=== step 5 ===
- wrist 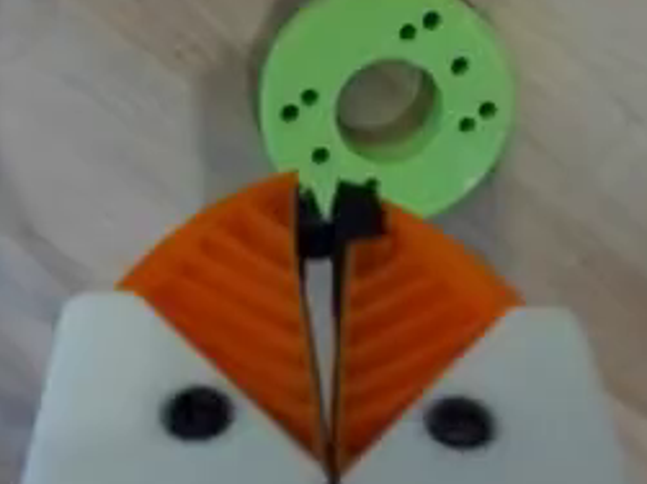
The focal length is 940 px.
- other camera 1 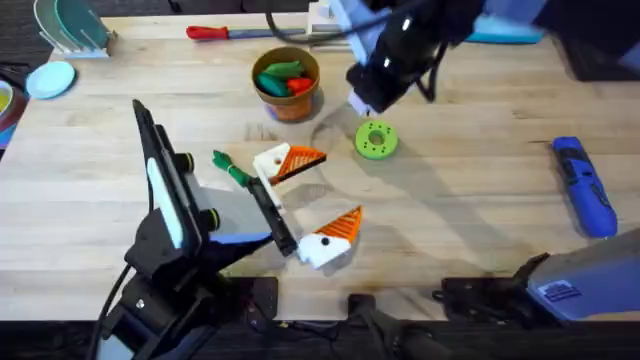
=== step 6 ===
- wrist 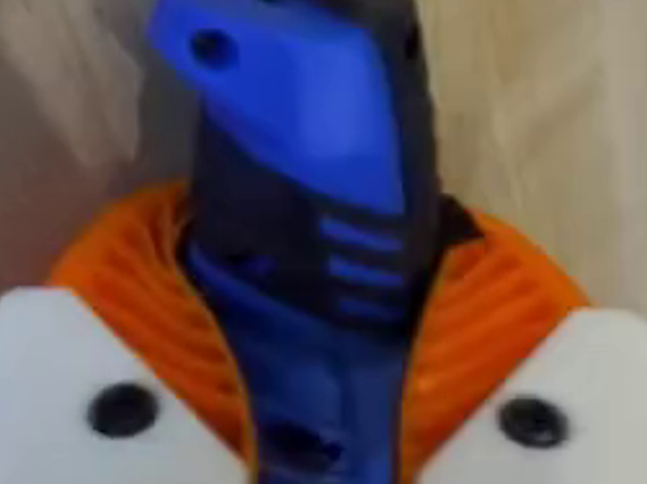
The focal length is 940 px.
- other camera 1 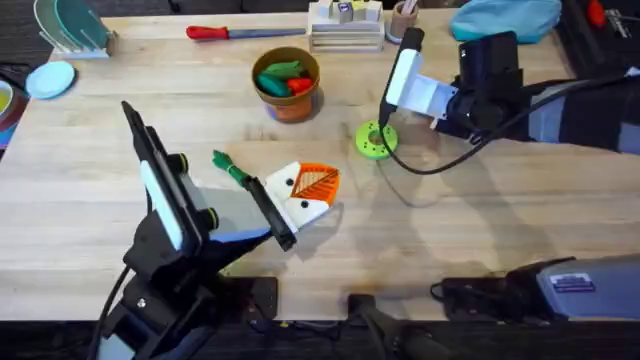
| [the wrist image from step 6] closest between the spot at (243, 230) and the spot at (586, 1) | The spot at (243, 230) |
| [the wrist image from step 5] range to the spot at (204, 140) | 341 millimetres |
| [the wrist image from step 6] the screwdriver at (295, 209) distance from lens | 162 millimetres |
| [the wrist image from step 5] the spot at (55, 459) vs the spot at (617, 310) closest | The spot at (55, 459) |
